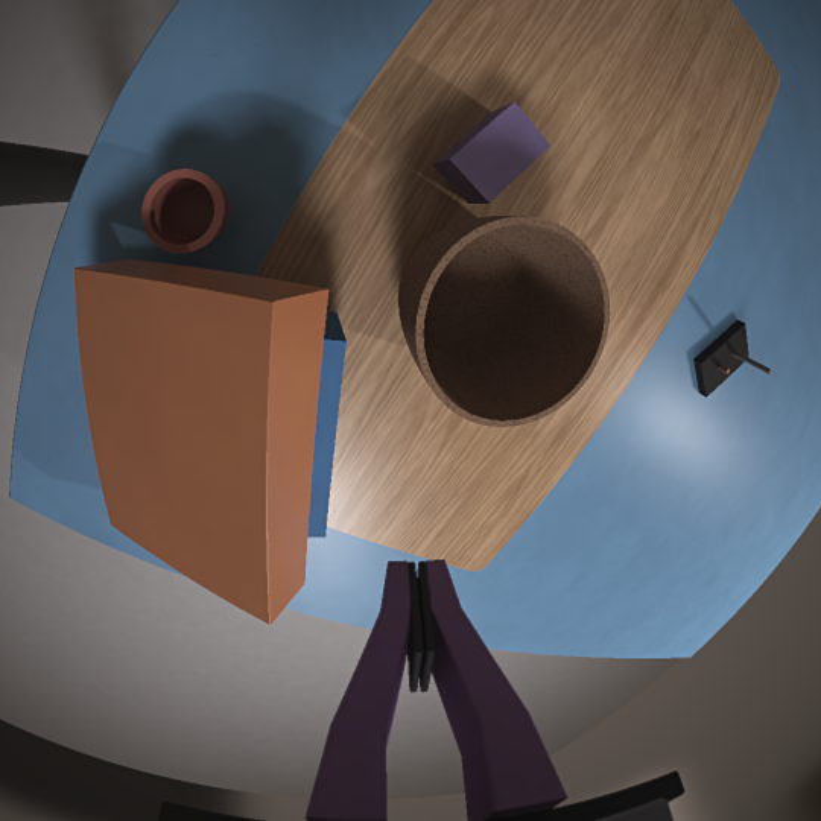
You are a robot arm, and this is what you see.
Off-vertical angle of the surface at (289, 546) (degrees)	32 degrees
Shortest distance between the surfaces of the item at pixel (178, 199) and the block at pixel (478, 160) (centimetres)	11 cm
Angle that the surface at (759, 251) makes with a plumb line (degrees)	90 degrees
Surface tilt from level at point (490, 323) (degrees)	0 degrees
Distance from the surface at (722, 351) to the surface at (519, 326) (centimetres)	21 cm
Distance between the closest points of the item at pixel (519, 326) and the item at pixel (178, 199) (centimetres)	9 cm
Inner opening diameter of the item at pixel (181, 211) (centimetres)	3 cm
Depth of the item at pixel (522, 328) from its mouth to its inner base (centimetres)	7 cm
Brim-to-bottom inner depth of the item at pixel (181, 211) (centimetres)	3 cm
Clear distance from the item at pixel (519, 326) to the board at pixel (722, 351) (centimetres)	17 cm
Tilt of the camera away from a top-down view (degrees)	29 degrees
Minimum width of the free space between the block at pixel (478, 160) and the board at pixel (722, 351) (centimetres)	22 cm
